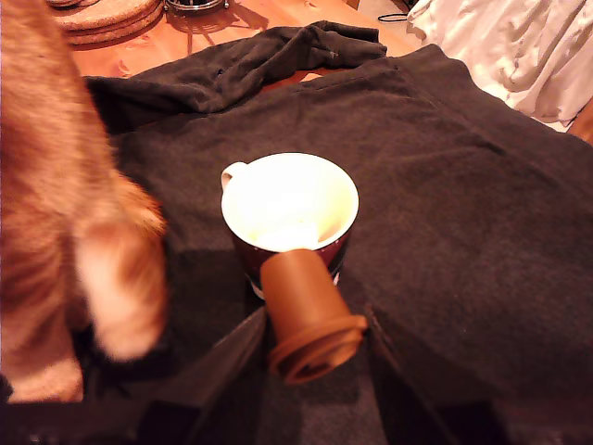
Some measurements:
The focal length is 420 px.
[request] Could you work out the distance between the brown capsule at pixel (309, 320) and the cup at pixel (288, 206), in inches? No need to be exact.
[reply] 7 inches
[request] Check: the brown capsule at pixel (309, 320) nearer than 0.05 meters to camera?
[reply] no
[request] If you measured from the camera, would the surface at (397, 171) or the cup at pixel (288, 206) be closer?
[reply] the cup at pixel (288, 206)
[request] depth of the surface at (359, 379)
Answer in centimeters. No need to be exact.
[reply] 26 centimeters
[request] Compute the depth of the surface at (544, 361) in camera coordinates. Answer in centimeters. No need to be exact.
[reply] 27 centimeters
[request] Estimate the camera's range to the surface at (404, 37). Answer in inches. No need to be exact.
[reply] 26 inches
